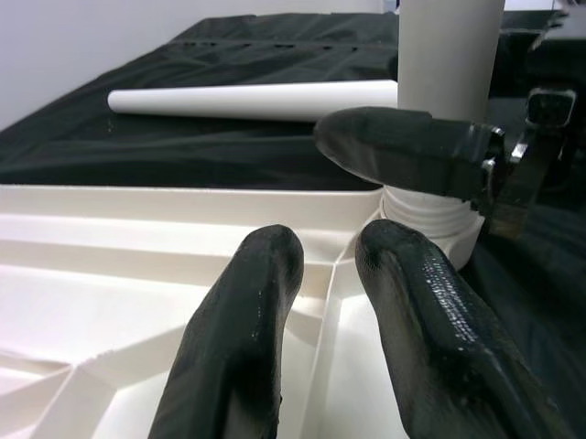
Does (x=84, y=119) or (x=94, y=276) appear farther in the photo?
(x=84, y=119)

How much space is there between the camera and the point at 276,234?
9.0 centimetres

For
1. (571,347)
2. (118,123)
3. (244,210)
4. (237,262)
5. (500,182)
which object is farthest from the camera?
(118,123)

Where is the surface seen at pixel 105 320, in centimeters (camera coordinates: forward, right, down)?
(20.8, -10.9, 5.8)

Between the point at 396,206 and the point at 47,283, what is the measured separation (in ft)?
0.750

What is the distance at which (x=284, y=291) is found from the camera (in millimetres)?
80

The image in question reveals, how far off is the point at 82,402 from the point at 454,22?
0.216m

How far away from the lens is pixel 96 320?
8.25 inches

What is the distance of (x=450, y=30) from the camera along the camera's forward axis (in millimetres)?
131

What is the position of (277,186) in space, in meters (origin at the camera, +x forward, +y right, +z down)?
(0.285, -0.015, -0.025)

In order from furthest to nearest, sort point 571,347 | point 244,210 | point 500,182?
point 244,210
point 571,347
point 500,182

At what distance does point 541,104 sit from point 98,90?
1.851 ft

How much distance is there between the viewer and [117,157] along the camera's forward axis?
0.362m

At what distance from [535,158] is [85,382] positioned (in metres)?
0.207

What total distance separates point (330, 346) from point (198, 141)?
265 mm

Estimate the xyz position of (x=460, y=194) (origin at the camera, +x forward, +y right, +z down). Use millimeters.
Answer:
(126, 56, -9)

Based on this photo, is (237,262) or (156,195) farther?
(156,195)

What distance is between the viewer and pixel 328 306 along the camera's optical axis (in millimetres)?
164

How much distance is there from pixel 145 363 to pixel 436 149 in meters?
0.159

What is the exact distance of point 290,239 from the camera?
0.302ft

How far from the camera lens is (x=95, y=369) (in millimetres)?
172

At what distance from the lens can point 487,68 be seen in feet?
0.469

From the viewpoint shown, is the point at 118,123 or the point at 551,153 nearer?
the point at 551,153
